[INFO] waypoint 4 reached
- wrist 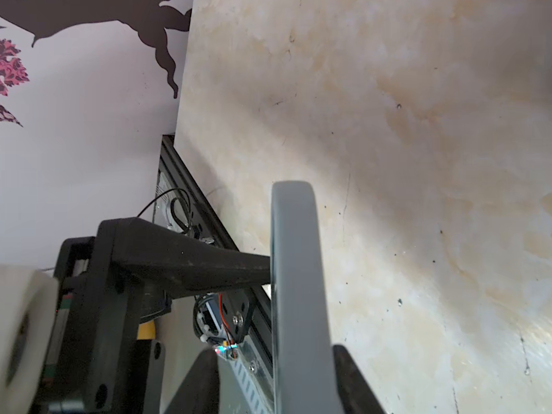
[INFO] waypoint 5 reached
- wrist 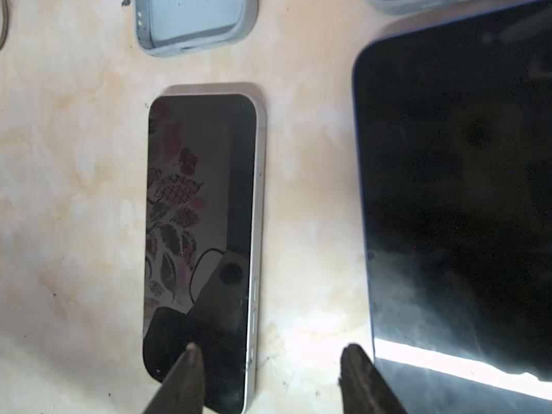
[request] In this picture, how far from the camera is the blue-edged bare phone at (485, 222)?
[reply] Around 11.0 cm
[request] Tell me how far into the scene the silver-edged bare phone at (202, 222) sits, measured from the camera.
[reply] Around 17.2 cm
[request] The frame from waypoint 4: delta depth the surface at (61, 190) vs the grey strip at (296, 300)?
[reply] Around 57.8 cm
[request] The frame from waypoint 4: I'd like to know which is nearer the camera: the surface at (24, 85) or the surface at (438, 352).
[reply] The surface at (438, 352)
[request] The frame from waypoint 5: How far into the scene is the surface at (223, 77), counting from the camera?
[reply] Around 16.2 cm
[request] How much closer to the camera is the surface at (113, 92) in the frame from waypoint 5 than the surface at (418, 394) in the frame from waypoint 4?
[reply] 3.8 cm
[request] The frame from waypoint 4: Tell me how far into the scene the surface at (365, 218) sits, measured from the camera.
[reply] Around 26.7 cm
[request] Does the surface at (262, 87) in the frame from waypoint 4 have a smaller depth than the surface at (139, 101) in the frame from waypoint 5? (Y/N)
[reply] N
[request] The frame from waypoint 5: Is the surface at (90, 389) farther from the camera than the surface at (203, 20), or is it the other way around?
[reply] The surface at (90, 389)
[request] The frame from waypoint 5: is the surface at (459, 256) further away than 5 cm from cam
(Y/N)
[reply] Y
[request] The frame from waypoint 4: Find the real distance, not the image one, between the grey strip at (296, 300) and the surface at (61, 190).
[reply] Around 71.3 cm
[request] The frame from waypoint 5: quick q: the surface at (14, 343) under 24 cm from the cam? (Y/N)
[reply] N
